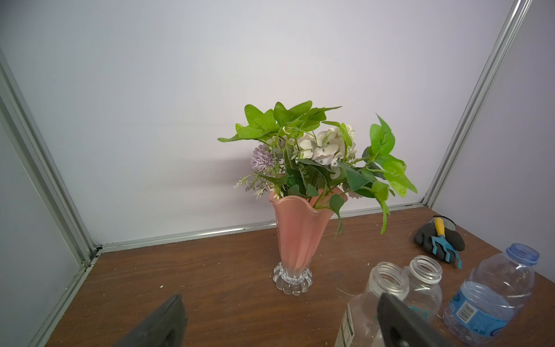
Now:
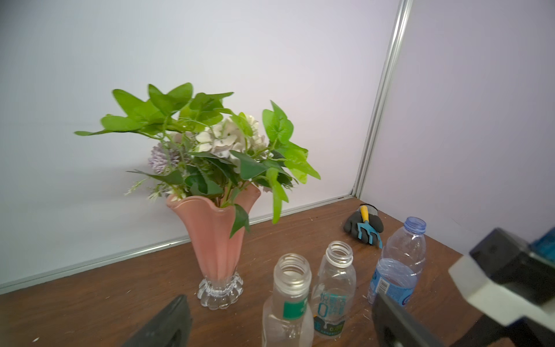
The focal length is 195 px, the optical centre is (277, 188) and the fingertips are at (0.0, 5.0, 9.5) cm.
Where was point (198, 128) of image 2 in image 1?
[300, 136]
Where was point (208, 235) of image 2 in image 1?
[296, 230]
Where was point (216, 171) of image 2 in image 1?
[316, 176]
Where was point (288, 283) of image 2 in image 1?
[385, 288]
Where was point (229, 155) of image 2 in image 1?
[330, 163]
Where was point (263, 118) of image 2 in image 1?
[371, 132]
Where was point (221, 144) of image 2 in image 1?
[324, 153]
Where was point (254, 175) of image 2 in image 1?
[360, 187]
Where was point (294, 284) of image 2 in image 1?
[393, 291]
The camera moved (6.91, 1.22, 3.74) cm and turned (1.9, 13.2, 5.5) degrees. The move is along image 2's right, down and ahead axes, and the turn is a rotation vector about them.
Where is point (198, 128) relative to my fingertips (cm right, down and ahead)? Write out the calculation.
Same point in image 1: (300, 136)
Lens distortion: small
With the camera's turn undone = (300, 136) rotated by (-1.9, -13.2, -5.5) degrees = (250, 143)
Parallax in x = 250 - 198 = 52 px
Pixels from centre = 250 - 277 = -27 px
Depth = (focal length * move right - pixels from centre * move ahead) / parallax = (195 * 6.91 - (-27) * 3.74) / 52 = (1347.45 - (-100.98)) / 52 = 1448.43 / 52 = 27.9 cm
Right of the camera ≈ -11.5 cm
Down from the camera ≈ -8.0 cm
Offset = (right, down, depth) - fingertips = (-11.5, -8.0, 27.9) - (0.0, 5.0, 9.5) = (-11.5, -13.0, 18.4) cm
Between the fingers? no
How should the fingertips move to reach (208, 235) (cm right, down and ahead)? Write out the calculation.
Same point in image 1: (296, 230)
Lens distortion: small
With the camera's turn undone = (296, 230) rotated by (-1.9, -13.2, -5.5) degrees = (255, 237)
Parallax in x = 255 - 208 = 47 px
Pixels from centre = 255 - 277 = -22 px
Depth = (focal length * move right - pixels from centre * move ahead) / parallax = (195 * 6.91 - (-22) * 3.74) / 47 = (1347.45 - (-82.28)) / 47 = 1429.73 / 47 = 30.4 cm
Right of the camera ≈ -10.9 cm
Down from the camera ≈ 6.8 cm
Offset = (right, down, depth) - fingertips = (-10.9, 6.8, 30.4) - (0.0, 5.0, 9.5) = (-10.9, 1.8, 20.9) cm
Between the fingers? no
